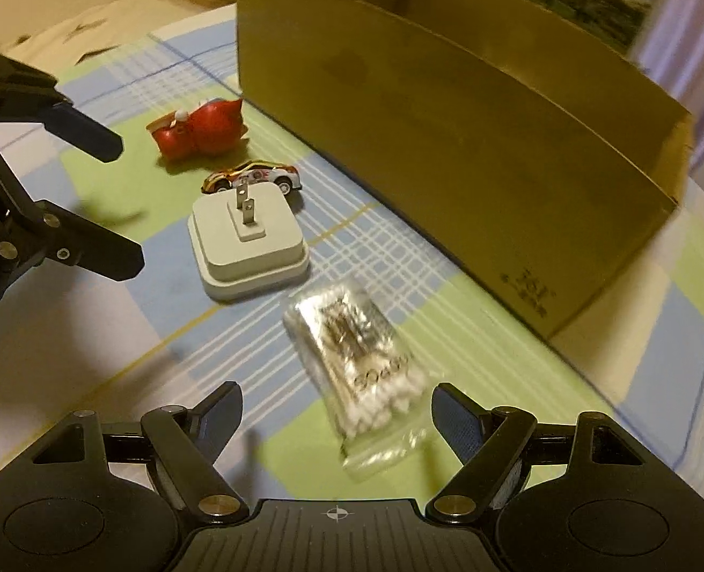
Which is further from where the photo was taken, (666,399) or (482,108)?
(666,399)

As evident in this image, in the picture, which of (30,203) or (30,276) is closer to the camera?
(30,203)

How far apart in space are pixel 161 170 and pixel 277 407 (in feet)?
0.65

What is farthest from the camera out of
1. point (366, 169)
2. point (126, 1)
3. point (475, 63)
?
point (126, 1)

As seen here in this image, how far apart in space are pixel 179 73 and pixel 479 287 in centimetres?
35.7

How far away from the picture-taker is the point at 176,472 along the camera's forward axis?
0.209 feet

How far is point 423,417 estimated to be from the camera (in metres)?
0.20

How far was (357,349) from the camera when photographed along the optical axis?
192mm

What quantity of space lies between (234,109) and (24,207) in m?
0.19

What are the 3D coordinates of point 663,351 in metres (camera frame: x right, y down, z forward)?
(0.249, 0.050, 0.247)

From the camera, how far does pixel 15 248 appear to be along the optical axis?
96 mm

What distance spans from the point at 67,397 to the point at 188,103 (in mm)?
275

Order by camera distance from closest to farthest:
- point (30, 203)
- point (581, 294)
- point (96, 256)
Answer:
point (30, 203) < point (96, 256) < point (581, 294)

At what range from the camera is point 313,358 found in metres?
0.20

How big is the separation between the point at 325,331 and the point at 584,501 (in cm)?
15.2

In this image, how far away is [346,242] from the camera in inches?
10.15

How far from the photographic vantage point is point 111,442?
2.99 inches

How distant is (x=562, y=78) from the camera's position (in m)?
0.30

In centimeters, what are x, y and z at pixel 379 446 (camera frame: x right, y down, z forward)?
(1.4, 7.9, 18.7)

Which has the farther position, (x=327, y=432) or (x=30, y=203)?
(x=327, y=432)

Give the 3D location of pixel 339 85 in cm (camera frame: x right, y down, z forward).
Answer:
(-0.7, -13.1, 23.9)

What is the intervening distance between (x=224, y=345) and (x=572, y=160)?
0.20m

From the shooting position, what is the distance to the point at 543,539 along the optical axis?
46 mm
